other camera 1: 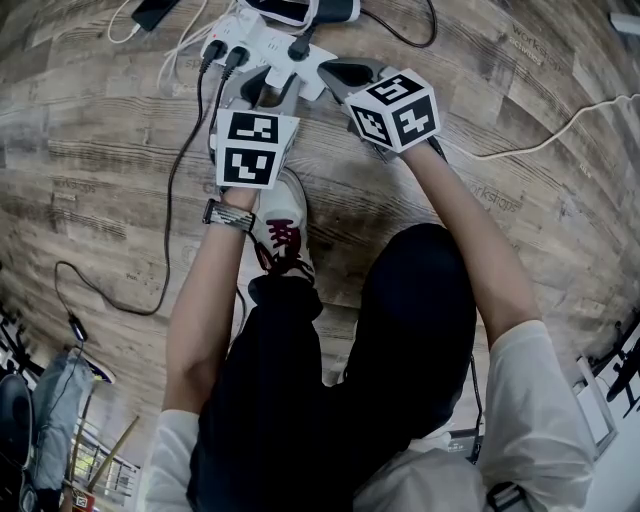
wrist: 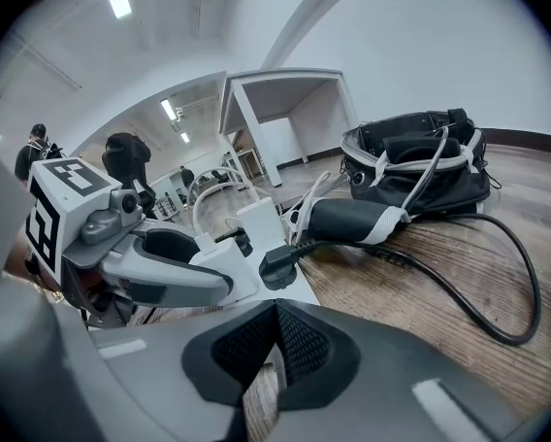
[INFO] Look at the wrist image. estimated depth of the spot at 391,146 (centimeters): 16.5
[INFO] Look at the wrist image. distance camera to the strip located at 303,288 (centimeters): 12.1
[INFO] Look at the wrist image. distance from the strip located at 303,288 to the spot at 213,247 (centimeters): 8.6
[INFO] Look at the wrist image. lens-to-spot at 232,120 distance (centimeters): 121.3
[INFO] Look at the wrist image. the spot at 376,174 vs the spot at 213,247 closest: spot at 213,247
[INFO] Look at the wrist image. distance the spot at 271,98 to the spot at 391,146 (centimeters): 133.0
